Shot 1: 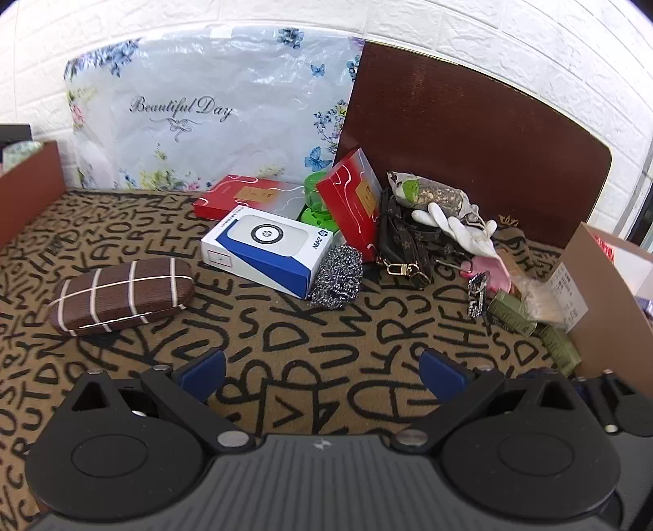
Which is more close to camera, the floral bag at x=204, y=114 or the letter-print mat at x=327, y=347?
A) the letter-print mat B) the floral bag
A
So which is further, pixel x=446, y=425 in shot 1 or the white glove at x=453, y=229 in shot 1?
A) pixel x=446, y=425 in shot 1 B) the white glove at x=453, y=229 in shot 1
B
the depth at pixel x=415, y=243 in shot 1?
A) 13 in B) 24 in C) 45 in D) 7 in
A
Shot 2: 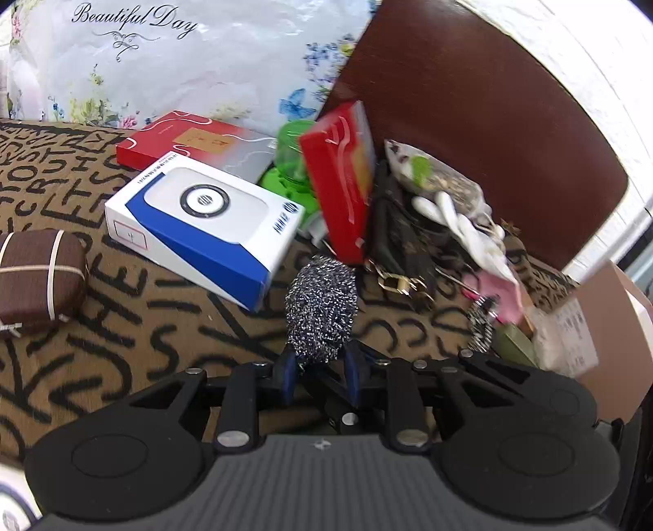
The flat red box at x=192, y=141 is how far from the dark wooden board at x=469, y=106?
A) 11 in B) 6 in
A
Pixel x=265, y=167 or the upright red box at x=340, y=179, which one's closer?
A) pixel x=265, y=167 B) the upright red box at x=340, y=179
B
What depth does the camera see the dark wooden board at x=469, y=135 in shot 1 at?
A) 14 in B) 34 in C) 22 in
A
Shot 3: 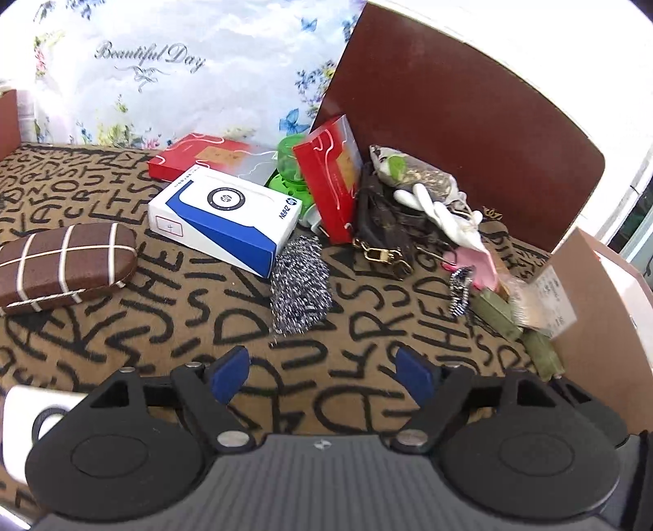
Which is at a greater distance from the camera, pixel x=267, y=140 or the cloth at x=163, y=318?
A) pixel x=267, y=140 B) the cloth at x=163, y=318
A
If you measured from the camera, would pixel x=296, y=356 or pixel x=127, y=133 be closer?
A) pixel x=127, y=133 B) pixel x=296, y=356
B
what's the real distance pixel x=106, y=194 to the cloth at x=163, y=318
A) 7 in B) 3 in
A
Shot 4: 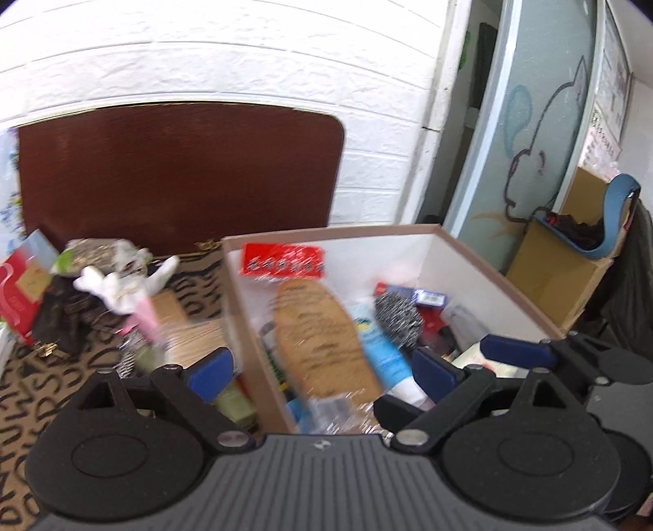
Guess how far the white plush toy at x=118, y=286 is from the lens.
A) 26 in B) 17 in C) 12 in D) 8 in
C
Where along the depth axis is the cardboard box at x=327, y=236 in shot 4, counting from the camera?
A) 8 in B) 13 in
B
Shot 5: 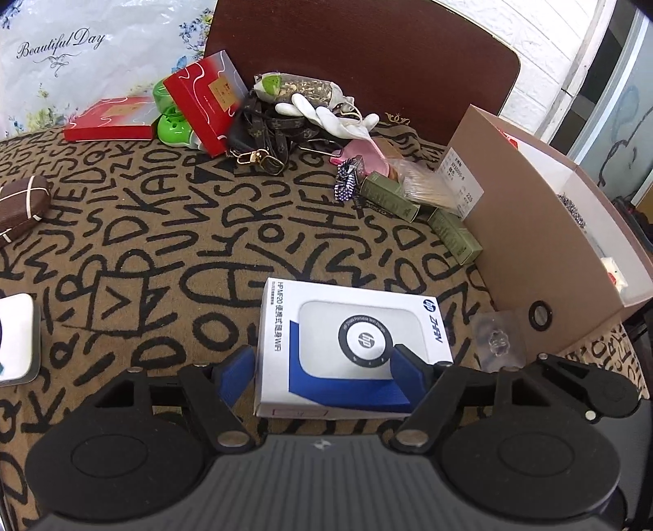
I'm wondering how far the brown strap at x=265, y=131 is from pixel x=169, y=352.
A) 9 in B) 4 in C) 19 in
A
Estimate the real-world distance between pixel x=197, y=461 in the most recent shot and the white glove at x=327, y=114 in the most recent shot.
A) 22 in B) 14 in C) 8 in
B
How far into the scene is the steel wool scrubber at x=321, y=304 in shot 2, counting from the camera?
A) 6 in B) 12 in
A
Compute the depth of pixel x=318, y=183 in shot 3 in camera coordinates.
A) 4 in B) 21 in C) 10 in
C
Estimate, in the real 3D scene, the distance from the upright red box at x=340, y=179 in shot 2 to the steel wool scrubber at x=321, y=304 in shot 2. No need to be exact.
3 in
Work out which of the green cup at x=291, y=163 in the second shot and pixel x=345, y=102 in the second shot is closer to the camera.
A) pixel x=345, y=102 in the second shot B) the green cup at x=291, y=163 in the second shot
B
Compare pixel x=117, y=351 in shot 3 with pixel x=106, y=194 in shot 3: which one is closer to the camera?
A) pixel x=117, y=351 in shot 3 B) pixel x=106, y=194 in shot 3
A
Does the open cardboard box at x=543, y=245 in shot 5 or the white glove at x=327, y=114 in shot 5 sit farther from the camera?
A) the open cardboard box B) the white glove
B
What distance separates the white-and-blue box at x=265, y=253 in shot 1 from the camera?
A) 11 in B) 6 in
A
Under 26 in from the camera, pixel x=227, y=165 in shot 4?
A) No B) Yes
B
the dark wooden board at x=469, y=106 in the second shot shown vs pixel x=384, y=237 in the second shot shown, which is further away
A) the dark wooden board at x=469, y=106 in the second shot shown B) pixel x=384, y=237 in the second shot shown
A
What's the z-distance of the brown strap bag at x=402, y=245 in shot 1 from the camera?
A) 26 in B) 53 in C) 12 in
C
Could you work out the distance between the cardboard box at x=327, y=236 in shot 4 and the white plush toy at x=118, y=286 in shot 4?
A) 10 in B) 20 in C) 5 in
A
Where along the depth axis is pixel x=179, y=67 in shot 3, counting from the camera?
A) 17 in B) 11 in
B
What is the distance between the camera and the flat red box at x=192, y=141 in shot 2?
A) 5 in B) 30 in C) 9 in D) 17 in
C
